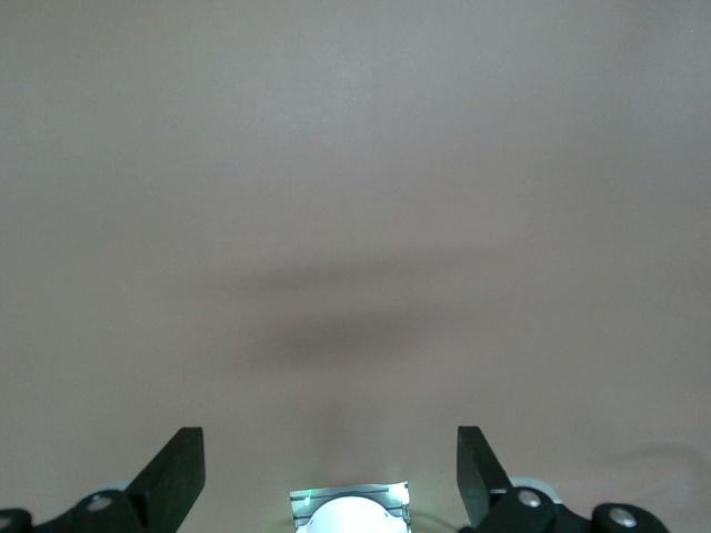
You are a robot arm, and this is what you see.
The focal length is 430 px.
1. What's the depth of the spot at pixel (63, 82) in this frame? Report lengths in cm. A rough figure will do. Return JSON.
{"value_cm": 54}
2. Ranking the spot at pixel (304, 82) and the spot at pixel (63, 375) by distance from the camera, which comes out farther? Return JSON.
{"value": "spot at pixel (63, 375)"}
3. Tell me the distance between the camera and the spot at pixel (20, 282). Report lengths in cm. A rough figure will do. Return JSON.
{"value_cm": 60}
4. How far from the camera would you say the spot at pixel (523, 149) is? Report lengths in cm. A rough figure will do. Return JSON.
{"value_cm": 58}
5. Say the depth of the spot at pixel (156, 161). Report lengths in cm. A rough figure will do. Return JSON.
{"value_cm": 57}
